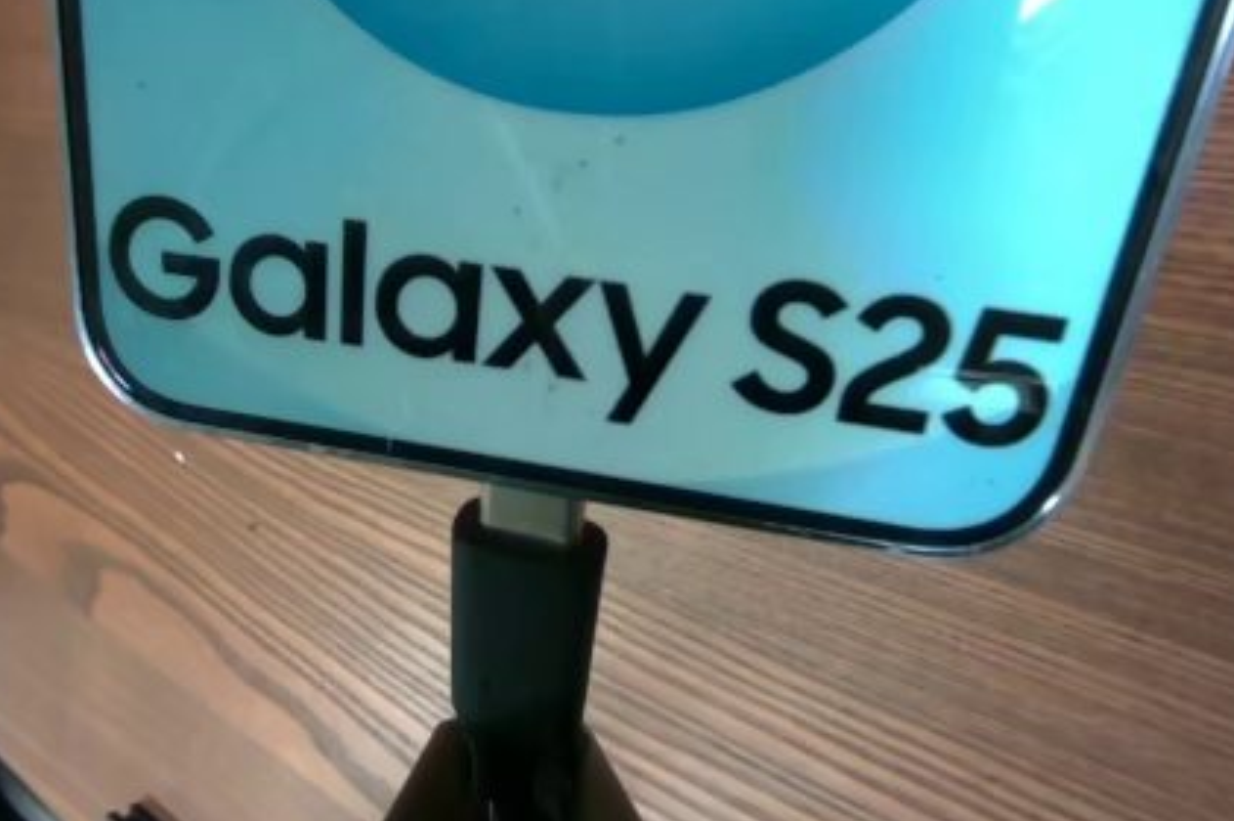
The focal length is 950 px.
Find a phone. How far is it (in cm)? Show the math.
Position in the image: (672, 156)
Endpoints: (74, 221), (1170, 221)
Apparent size = 1170 − 74 = 1096 px
Physical size ≈ 6.9 cm
Distance from the camera = focal length × physical size ÷ apparent size = 950 × 6.9 ÷ 1096 = 6.0 cm
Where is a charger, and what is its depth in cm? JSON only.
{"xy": [526, 593], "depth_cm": 7.8}
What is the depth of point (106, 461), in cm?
53.5
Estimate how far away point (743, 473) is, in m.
0.06
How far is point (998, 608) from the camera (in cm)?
25.0
